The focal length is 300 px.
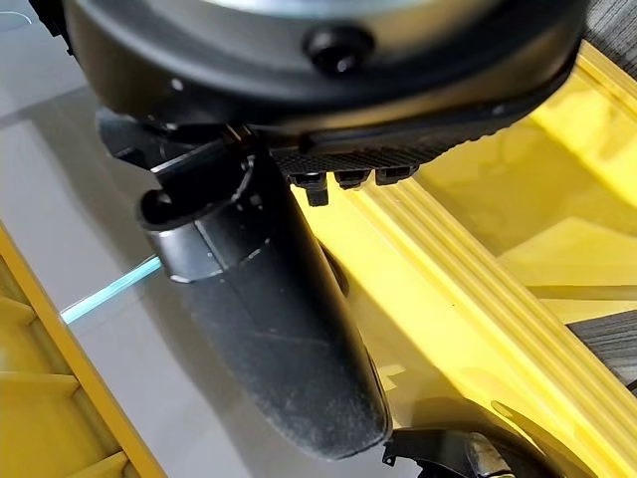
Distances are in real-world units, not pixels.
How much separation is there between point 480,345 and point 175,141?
25.1 centimetres

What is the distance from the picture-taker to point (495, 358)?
22.8 centimetres

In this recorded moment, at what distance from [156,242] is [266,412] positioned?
5.4 cm

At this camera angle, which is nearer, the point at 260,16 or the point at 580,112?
the point at 260,16

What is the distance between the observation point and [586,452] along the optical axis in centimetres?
20.7

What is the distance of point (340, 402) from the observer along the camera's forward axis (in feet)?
0.269

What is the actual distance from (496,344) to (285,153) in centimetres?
22.7

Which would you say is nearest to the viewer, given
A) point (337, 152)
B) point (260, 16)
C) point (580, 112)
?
point (260, 16)

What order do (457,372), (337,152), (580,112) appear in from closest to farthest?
(337,152) → (457,372) → (580,112)

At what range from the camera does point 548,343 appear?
0.728 ft

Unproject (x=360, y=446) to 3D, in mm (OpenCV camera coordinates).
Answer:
(12, 60, 92)

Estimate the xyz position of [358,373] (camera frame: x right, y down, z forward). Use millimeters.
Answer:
(11, 34, 82)

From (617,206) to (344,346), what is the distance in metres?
0.608

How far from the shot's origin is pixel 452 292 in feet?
0.750

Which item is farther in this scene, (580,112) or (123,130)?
(580,112)

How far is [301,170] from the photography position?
0.071m

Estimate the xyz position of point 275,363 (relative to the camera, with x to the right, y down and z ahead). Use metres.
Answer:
(-0.010, 0.027, 0.070)

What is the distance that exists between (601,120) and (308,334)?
57.2cm

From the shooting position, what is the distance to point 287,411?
8.0 cm

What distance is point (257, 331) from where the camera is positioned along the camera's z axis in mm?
65

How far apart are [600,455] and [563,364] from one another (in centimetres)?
6.2

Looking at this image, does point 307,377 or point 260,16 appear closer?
point 260,16

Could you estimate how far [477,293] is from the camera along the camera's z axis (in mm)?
228
